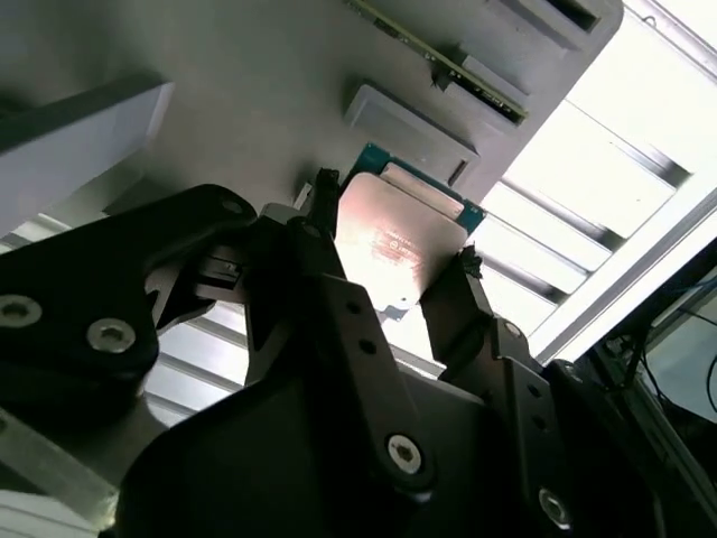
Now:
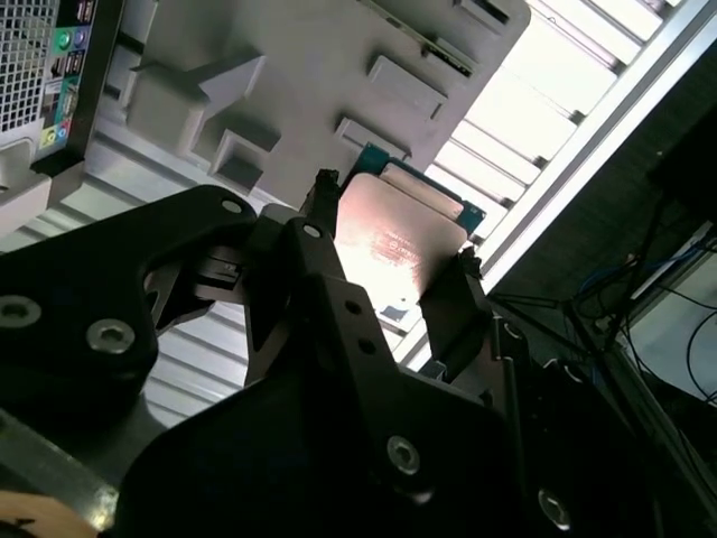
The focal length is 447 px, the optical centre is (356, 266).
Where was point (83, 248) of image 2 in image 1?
on the gripper
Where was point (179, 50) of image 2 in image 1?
[30, 75]
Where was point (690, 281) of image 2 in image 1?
[712, 304]
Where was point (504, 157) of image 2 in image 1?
[558, 234]
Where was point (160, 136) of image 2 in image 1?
out of view
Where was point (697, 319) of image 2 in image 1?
out of view
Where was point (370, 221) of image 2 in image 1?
moved
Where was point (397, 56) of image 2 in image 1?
[391, 86]
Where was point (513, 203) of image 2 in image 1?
[566, 295]
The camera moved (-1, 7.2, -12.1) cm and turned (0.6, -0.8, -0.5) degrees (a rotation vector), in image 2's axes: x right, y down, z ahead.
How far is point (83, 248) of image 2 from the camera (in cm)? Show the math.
Match in image 1: it moves with the camera, so can't triangulate
Depth ≈ 7.6 cm
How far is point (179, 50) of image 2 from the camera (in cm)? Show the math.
Match in image 1: (30, 75)
Lens distortion: small
With the camera's turn undone = (30, 75) rotated by (-0.6, 0.8, 0.5) degrees = (42, 80)
Disparity in x = 42 - 179 = -137 px
Pixels from centre = 42 - 356 = -314 px
Depth = (focal length · move right - pixels from centre · move ahead) / disparity = (447 · (-1) - (-314) · (-12.1)) / (-137) = (-447 - 3799.4) / (-137) = -4246.4 / (-137) = 31.0 cm
